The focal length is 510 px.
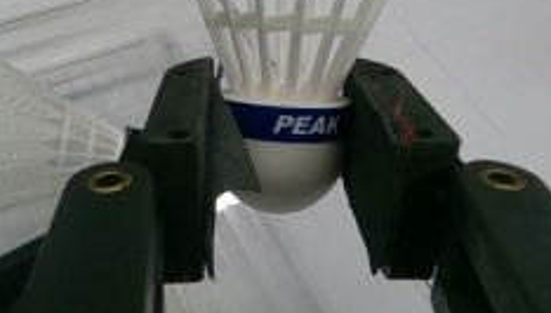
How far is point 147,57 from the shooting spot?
27.8 cm

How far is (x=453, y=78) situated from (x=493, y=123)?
35 mm

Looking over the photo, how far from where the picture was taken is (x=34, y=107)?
0.19m

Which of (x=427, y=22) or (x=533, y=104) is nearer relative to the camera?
(x=533, y=104)

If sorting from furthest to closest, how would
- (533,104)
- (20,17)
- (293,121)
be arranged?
(533,104) → (20,17) → (293,121)

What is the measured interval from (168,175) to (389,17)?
27.1cm

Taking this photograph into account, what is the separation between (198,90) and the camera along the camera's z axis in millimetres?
96

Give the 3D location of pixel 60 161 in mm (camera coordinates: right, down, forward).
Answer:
(-85, 2, 198)

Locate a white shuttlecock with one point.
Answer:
(295, 5)

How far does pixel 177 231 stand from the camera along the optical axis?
3.33 inches

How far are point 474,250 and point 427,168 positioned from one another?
0.02 m

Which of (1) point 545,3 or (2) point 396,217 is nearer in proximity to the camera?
(2) point 396,217

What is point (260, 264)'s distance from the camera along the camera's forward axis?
0.753ft

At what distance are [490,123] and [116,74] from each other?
0.684 ft

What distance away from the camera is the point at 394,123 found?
8.7 centimetres

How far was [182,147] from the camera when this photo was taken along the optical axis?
0.08m

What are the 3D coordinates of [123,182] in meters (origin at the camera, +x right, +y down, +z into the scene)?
(-0.023, 0.004, 0.075)

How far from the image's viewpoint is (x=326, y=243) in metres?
0.24
